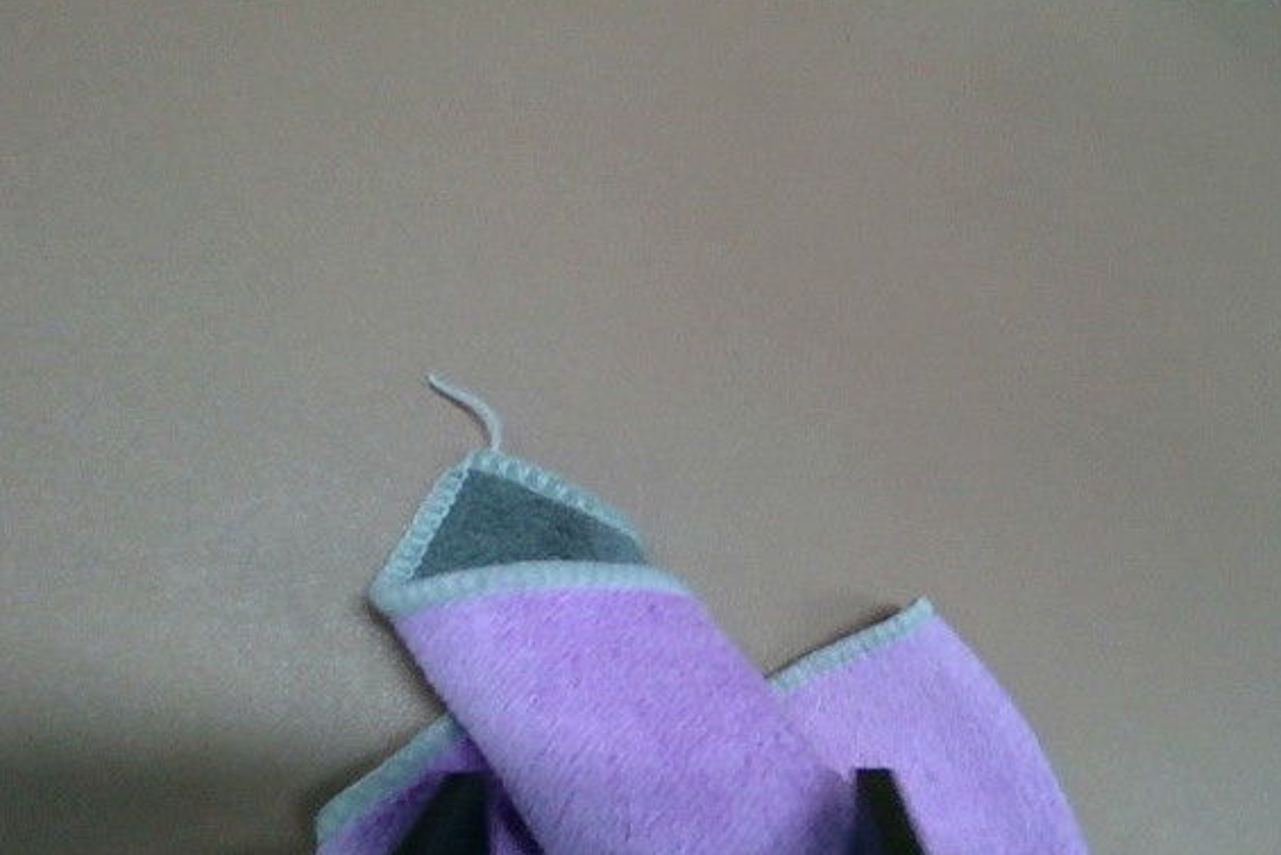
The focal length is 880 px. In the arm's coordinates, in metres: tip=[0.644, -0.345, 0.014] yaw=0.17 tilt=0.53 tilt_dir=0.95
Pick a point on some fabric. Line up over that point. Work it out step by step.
Fabric: pixel (672, 808)
Spot straight below the gripper: (673, 801)
Offset right in the picture ≈ -0.007 m
Offset up in the picture ≈ 0.001 m
Picture right, in the arm's axes = (cos(yaw), sin(yaw)) = (cos(0.17), sin(0.17)) = (0.986, 0.169)
Picture up, in the arm's axes = (-sin(yaw), cos(yaw)) = (-0.169, 0.986)
Move = offset right × picture right + offset up × picture up = -0.007 × (0.986, 0.169) + 0.001 × (-0.169, 0.986) = (-0.007, 0.000) m
Target = tip + move = (0.644, -0.345) + (-0.007, 0.000) = (0.637, -0.345) m
Length of the move = √((-0.007)² + 0.000²) = 0.007 m
Lined up before moving (within 0.02 m)? 0.007 < 0.02, so yes
